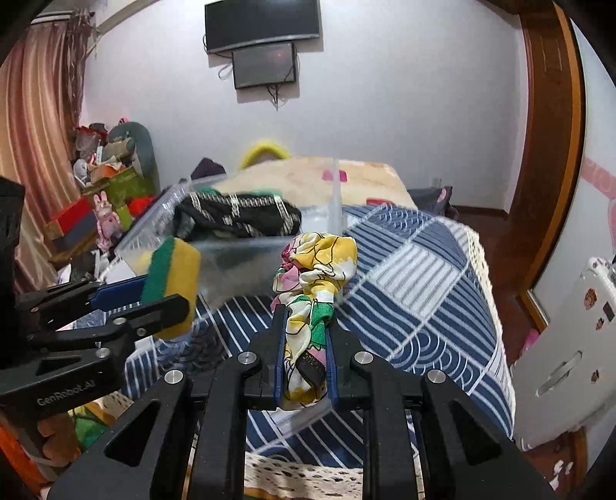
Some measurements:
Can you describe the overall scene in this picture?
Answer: Black gripper arms reach over a surface covered with a blue and white patterned cloth, with a colorful piece of fabric between the central jaws. Behind it is a clear bin with dark fabric inside, and toys and other items are piled up on the left. Two dark screens hang on the pale wall at the back, and there is a curtain on the left and a brown wooden door frame on the right.
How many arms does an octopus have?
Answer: Eight arms
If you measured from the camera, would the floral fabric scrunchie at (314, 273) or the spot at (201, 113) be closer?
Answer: floral fabric scrunchie at (314, 273)
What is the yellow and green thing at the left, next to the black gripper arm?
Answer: It looks like a cleaning sponge with a green scouring side.
